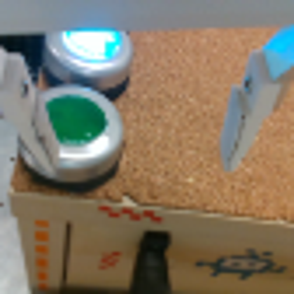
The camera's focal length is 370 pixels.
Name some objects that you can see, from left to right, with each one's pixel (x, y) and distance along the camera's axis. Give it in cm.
1. green silver round button: [89, 127]; 23.7 cm
2. blue lit round button: [99, 61]; 27.2 cm

